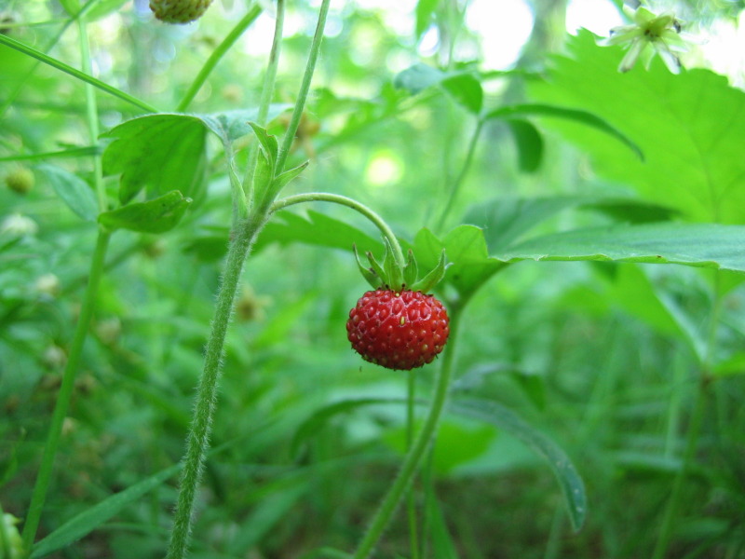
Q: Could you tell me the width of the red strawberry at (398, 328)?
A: 1.3 centimetres
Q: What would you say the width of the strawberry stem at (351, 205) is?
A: 0.1 centimetres
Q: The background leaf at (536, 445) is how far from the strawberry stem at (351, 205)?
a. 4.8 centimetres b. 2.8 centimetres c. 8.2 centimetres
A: a. 4.8 centimetres
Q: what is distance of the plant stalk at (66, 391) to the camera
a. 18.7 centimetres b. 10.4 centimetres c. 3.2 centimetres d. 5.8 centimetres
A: b. 10.4 centimetres
